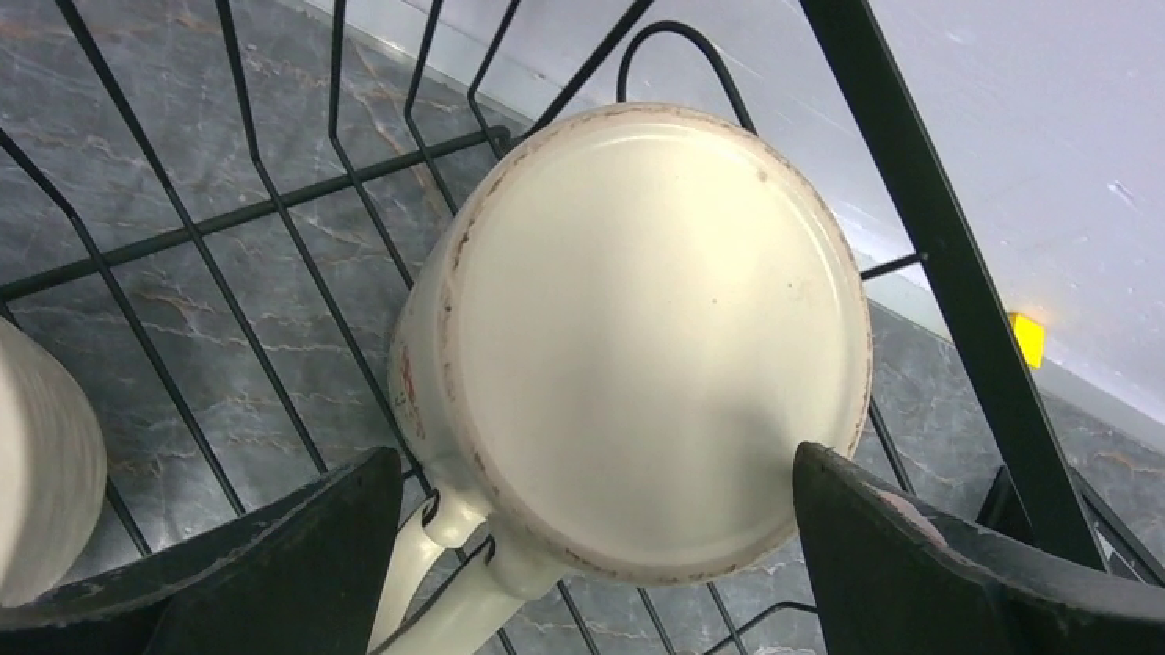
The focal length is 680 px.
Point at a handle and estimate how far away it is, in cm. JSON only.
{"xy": [507, 575], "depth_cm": 14.8}
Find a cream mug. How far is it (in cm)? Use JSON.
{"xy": [632, 343], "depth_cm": 13.9}
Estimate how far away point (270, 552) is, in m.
0.09
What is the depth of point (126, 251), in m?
0.22
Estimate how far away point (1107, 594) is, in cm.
6.9
